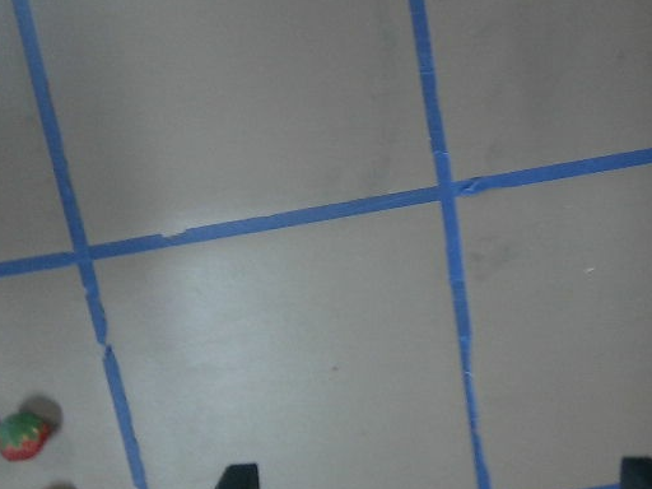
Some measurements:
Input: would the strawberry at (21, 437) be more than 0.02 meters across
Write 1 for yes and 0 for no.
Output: 1
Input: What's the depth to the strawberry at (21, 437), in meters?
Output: 0.393 meters.
